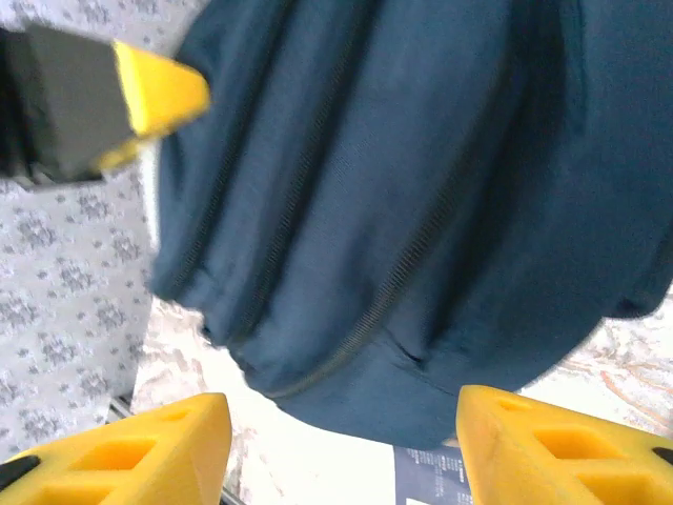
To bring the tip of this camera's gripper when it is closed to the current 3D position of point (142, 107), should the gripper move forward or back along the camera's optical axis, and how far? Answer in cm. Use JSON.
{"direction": "forward", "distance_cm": 6.0}

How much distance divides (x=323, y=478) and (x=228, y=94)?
0.376 m

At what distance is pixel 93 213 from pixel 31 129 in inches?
22.24

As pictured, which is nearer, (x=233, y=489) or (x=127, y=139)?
(x=127, y=139)

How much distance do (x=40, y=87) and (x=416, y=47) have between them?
0.140 metres

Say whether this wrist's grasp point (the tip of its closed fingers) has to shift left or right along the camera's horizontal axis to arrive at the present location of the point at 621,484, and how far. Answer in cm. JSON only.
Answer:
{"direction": "right", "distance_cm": 4.0}

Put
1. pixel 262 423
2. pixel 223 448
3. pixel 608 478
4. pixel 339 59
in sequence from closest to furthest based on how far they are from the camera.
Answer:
pixel 608 478 → pixel 223 448 → pixel 339 59 → pixel 262 423

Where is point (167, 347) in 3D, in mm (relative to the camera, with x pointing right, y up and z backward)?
(-257, -144, -615)

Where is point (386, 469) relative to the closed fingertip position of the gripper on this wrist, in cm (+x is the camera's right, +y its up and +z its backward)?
(4.1, -15.6, -26.6)

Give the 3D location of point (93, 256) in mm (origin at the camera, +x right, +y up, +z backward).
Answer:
(-393, -7, -653)

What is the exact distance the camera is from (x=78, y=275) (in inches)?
25.13

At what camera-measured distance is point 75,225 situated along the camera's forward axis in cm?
63.0

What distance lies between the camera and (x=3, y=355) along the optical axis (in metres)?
0.575

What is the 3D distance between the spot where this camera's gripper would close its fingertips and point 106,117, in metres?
0.136

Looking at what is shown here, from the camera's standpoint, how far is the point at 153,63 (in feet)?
0.527

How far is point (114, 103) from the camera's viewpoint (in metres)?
0.153

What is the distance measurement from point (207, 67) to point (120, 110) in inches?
1.70

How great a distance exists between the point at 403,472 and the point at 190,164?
11.88 inches

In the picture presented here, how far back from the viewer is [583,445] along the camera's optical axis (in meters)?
0.071

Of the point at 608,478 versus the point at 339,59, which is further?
the point at 339,59

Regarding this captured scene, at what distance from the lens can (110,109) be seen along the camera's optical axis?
153 mm

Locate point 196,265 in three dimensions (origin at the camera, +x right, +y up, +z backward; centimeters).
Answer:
(-5.9, -0.6, -16.9)

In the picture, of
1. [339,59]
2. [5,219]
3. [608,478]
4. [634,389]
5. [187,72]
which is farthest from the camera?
[5,219]

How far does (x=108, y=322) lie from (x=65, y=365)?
86 millimetres

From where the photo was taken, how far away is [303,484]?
414 millimetres

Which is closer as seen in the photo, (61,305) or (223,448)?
(223,448)

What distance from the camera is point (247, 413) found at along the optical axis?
48.1cm
